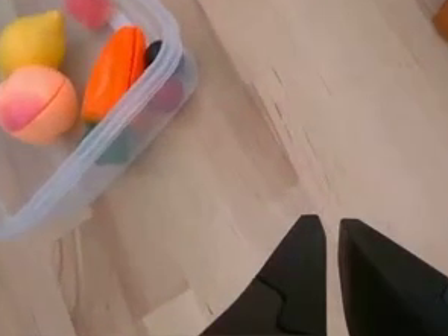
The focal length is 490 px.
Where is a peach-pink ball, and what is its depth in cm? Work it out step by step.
Position in the image: (35, 98)
Endpoints: (35, 66), (35, 143)
Size in the image = 143 - 66 = 77 px
True size ≈ 5.1 cm
Depth = focal length × true size / size in the image = 490 × 5.1 / 77 = 32.5 cm
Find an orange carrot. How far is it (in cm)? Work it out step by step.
Position in the image: (119, 66)
Endpoints: (88, 122), (139, 29)
Size in the image = √((139 - 88)² + (122 - 29)²) = 106 px
True size ≈ 7.1 cm
Depth = focal length × true size / size in the image = 490 × 7.1 / 106 = 32.8 cm
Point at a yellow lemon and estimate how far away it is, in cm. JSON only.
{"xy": [31, 43], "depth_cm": 33.8}
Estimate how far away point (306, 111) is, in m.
0.300
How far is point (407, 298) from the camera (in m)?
0.069
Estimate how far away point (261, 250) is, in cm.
29.4
